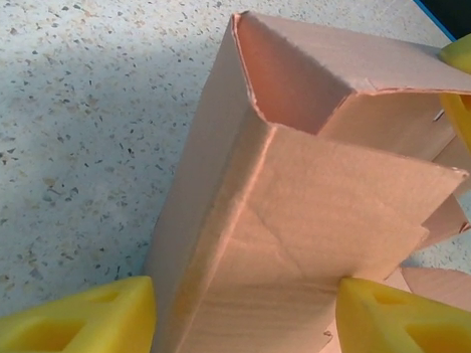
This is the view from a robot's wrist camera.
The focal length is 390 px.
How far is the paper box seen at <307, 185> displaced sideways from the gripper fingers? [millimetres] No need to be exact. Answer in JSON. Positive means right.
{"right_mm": 11}
